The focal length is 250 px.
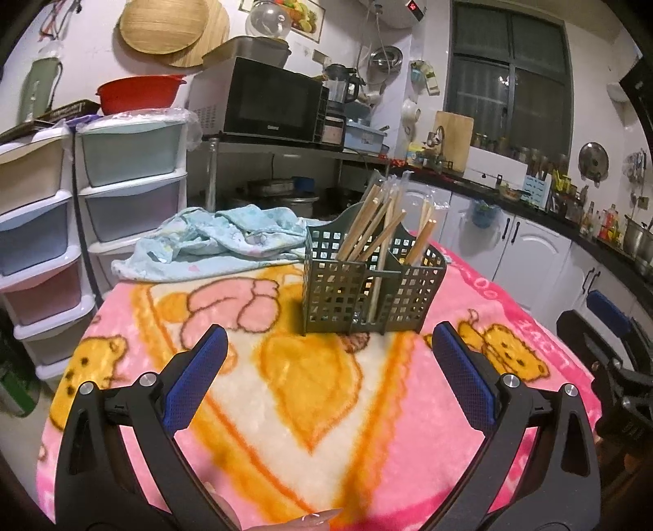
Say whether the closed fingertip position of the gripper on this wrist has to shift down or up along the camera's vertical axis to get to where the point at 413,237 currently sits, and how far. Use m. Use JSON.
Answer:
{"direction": "up", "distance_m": 0.067}

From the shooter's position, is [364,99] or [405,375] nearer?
[405,375]

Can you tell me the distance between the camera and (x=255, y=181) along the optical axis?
3.533 ft

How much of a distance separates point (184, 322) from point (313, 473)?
240 mm

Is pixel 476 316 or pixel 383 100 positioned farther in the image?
pixel 383 100

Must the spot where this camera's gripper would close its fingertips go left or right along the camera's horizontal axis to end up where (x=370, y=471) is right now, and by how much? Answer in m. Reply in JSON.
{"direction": "right", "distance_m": 0.038}

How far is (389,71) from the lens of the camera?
4.572 feet

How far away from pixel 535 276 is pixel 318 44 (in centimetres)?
188.3

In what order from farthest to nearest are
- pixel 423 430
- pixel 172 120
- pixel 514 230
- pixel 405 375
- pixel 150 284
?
pixel 514 230
pixel 172 120
pixel 150 284
pixel 405 375
pixel 423 430

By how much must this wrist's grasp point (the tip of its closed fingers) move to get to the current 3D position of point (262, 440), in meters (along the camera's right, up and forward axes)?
(-0.055, -0.122, 0.043)

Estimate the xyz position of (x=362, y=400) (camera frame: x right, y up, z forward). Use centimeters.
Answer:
(3.7, -14.5, 22.9)

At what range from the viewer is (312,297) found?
0.957ft

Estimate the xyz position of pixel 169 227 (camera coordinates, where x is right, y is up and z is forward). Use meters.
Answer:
(-0.367, 0.076, 0.507)

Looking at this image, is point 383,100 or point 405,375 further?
point 383,100

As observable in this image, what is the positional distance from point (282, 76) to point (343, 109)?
0.43 m

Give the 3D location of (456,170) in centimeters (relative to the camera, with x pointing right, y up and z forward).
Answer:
(101.8, 70.0, 168.7)

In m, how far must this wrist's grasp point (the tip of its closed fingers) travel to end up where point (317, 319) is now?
0.18

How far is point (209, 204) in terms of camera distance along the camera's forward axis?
2.190 ft

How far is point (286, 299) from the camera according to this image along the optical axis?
374mm

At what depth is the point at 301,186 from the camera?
1.20 metres

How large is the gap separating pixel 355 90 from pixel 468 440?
1302 mm

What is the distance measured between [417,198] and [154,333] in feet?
4.95

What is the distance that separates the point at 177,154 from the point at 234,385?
0.68 meters

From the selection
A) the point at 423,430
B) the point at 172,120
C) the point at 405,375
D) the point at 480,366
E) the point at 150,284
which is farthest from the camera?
the point at 172,120

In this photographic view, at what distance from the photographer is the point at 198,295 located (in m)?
0.34

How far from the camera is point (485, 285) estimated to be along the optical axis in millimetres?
503

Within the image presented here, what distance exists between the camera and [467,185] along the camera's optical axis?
4.454 ft
